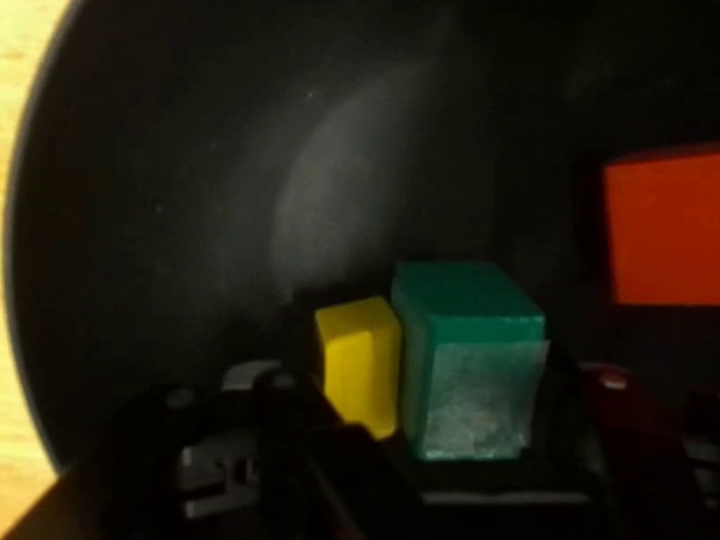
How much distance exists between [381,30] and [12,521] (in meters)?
0.185

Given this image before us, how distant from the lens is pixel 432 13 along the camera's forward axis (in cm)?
16.0

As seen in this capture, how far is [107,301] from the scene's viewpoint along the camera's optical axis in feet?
0.473

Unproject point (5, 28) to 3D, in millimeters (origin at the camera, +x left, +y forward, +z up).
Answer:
(92, 168, 63)

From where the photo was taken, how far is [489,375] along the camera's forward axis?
14.3 cm

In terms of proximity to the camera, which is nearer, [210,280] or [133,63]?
[133,63]

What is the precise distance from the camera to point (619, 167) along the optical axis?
0.501 ft

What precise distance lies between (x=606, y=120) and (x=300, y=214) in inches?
2.99

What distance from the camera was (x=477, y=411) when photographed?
5.70 inches

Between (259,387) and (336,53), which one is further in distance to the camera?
(336,53)

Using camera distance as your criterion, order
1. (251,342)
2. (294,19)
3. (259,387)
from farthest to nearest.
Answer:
(251,342)
(294,19)
(259,387)

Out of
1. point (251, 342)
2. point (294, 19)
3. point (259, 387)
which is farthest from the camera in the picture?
point (251, 342)

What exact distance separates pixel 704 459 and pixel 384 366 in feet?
0.215

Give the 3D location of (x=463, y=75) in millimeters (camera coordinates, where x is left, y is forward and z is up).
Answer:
(-24, 166, 47)

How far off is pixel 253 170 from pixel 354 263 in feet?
0.117

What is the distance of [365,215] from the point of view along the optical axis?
0.173 meters

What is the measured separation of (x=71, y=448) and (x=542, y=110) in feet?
0.429

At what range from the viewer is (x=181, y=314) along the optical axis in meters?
0.162

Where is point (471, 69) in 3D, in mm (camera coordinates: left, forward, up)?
(-26, 165, 48)

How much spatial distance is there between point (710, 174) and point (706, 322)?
3.9cm

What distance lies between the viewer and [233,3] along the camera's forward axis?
143 millimetres

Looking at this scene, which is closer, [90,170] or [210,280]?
[90,170]

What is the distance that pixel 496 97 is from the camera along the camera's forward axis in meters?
0.167
